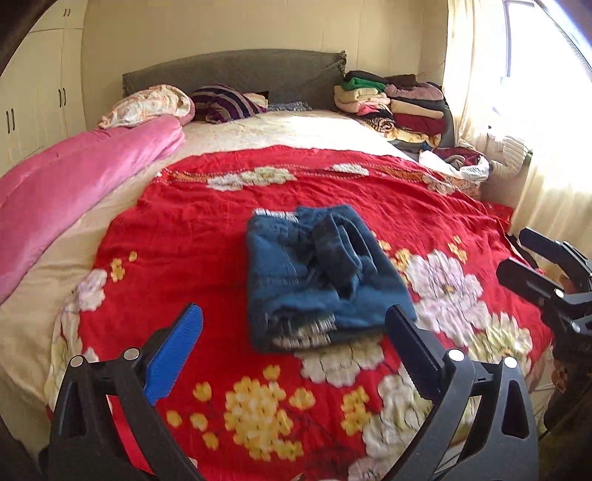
Query: From where this photo was taken, how far away is point (460, 237)?
(a) 64 centimetres
(b) 36 centimetres
Result: b
Query: How far from the camera would you say point (144, 278) is?
(a) 19 centimetres
(b) 27 centimetres
Result: b
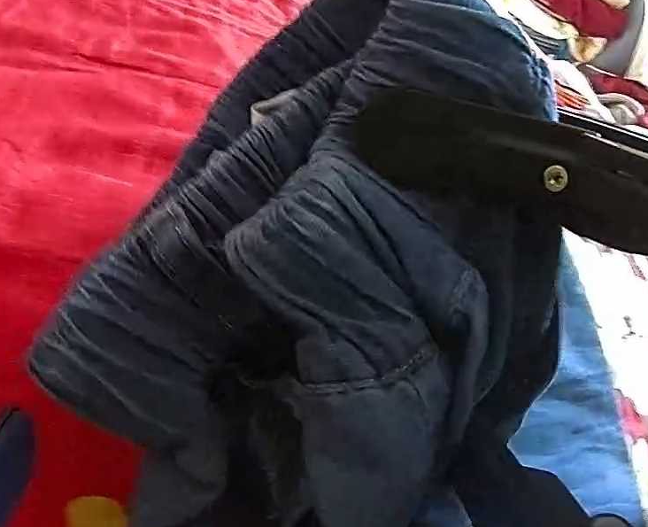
Query: From where this photo was taken, how far away is point (389, 243)?
(a) 9 centimetres
(b) 5 centimetres
Result: a
Query: How far from the camera would you say point (325, 228) is?
(a) 6 centimetres
(b) 2 centimetres
(c) 4 centimetres
(d) 9 centimetres
Result: d
